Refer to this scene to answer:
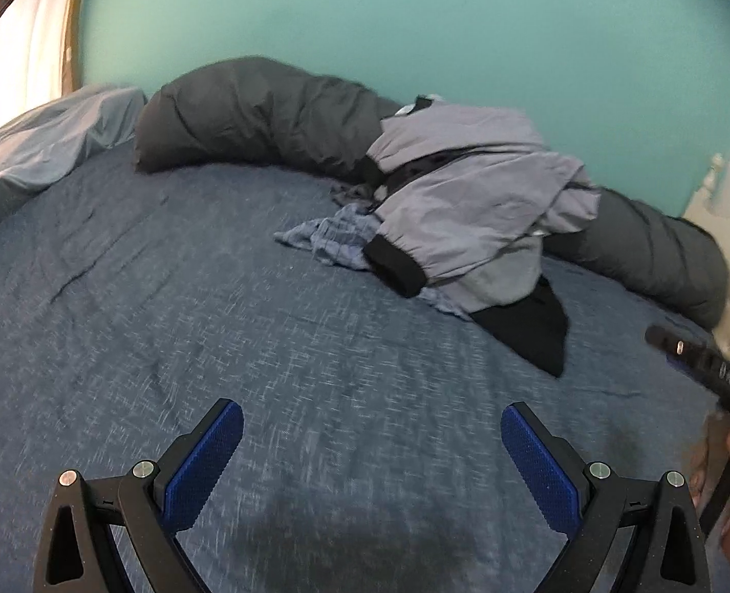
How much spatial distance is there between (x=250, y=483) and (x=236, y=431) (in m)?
0.14

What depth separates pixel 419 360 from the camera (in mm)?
333

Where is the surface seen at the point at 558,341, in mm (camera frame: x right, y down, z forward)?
(288, 65, 401)

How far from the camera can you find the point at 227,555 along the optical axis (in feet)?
0.50

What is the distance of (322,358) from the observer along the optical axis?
30.9 cm

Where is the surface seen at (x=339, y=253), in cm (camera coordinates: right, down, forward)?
(-3.4, -5.7, 41.1)

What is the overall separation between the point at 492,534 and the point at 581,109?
0.98 meters

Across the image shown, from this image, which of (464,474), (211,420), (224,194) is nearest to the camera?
(211,420)

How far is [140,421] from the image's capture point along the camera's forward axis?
21.0 centimetres

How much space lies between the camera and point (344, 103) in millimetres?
562

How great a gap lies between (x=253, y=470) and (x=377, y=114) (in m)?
0.62

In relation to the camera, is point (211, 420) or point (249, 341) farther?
point (249, 341)

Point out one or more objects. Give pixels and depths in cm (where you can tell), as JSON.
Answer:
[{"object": "teal wall", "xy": [421, 26]}, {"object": "long dark grey duvet", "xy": [263, 112], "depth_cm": 49.0}, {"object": "wide bed", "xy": [216, 328], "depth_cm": 30.7}, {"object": "cream headboard", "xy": [729, 205]}, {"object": "pale blue sheet", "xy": [37, 153]}]

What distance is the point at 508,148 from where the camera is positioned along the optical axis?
0.48m

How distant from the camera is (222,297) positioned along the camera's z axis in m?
0.34

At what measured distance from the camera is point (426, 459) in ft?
0.81

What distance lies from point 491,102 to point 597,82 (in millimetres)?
354

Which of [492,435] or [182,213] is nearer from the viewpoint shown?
[492,435]
